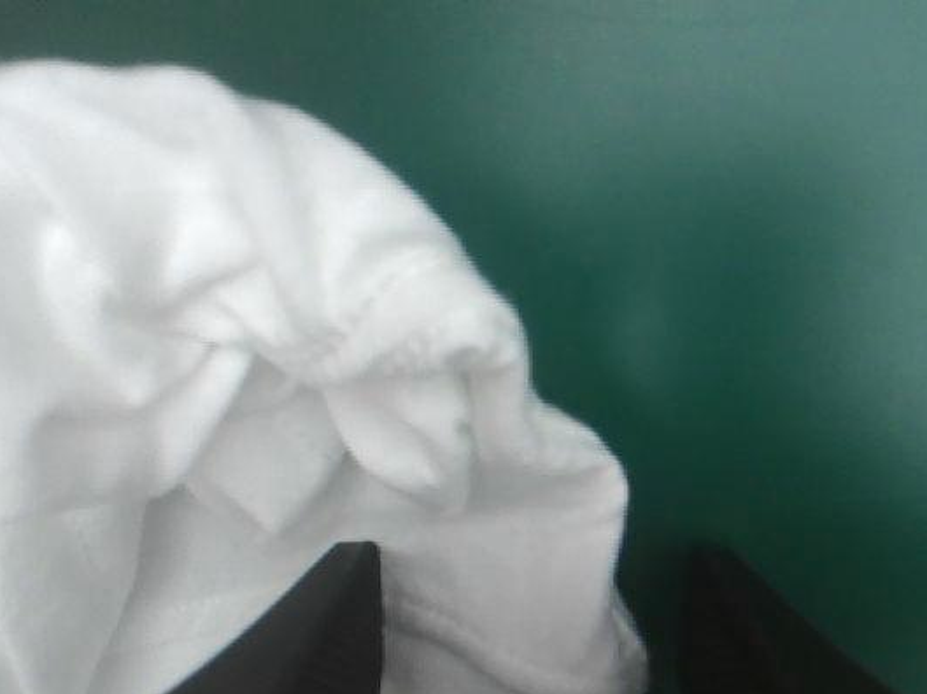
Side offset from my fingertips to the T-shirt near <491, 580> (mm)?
5mm left
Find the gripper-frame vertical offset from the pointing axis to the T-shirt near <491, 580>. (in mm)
5mm up
